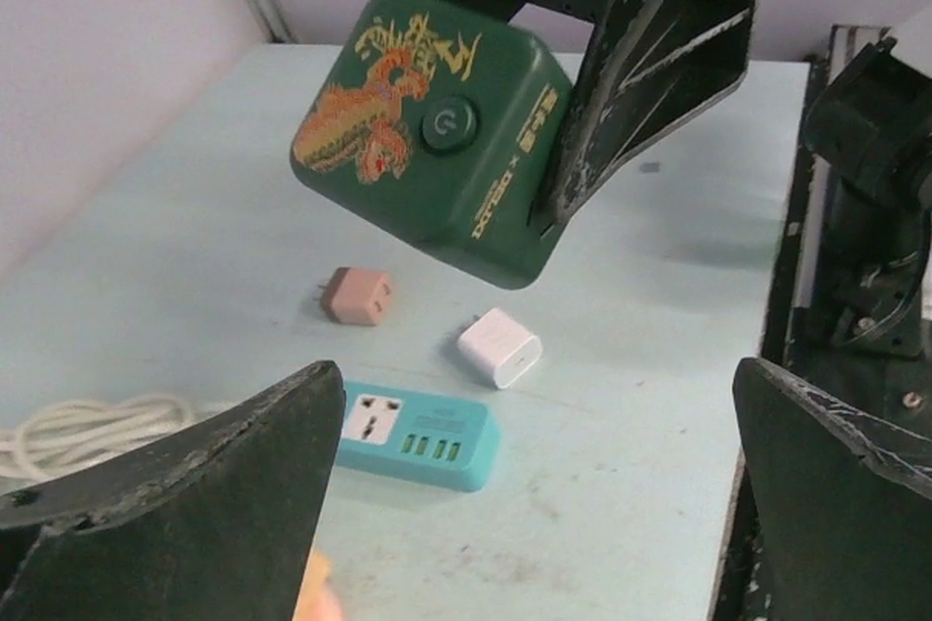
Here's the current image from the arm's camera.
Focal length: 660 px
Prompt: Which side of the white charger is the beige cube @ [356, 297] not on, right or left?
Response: right

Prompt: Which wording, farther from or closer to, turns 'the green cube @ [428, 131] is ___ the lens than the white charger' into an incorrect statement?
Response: farther from

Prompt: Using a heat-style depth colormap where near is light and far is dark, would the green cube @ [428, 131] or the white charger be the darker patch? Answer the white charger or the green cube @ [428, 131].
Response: the white charger

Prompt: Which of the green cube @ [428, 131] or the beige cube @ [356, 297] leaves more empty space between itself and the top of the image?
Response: the beige cube

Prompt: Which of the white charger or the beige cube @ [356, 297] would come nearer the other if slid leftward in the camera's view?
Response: the white charger

